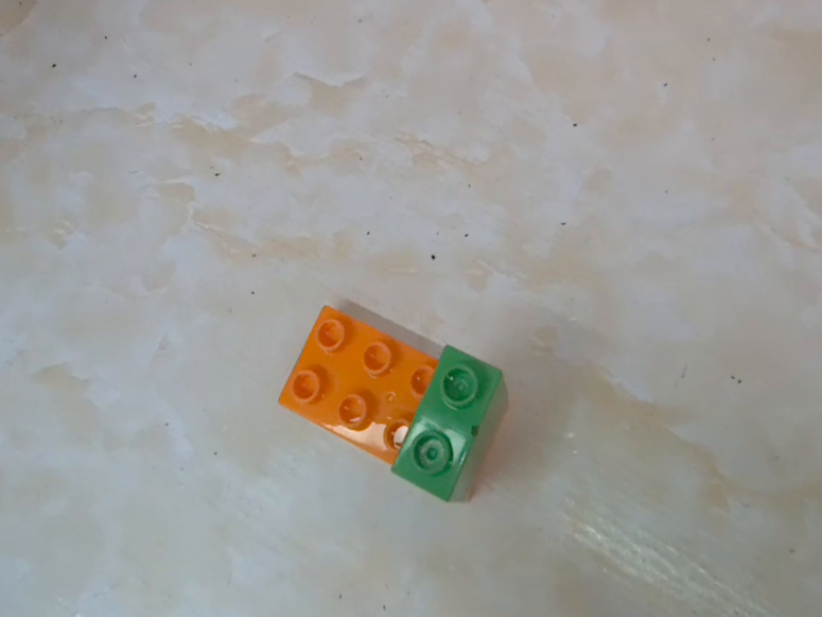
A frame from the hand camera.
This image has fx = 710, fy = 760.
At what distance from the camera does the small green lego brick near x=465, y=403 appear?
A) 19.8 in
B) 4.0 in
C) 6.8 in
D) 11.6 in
C

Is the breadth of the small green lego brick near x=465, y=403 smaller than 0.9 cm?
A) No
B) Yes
A

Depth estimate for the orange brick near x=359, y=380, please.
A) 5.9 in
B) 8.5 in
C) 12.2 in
B

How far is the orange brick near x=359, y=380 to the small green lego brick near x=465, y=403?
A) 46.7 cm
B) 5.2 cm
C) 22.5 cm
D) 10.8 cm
B

